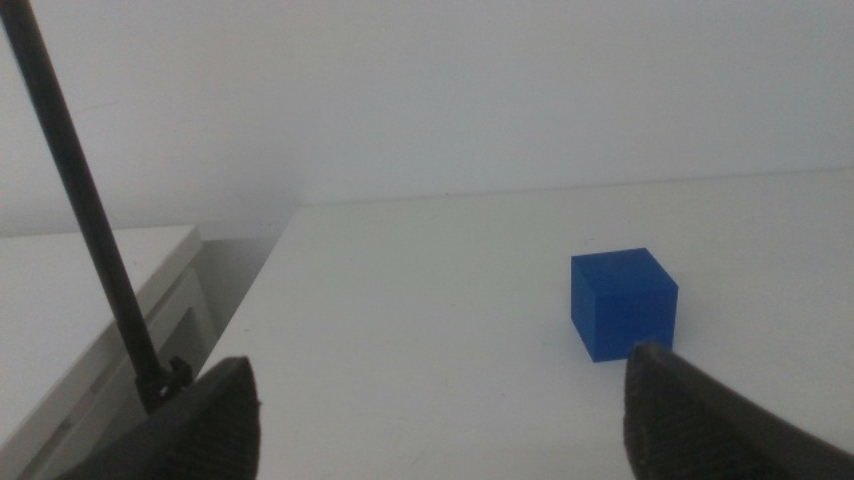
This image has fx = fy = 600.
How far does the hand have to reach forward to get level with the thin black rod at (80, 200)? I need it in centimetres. 30.5 cm
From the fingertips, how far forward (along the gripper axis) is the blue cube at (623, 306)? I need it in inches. 8.9 in
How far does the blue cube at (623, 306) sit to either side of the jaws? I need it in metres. right by 0.115 m
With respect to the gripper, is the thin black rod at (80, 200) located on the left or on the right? left
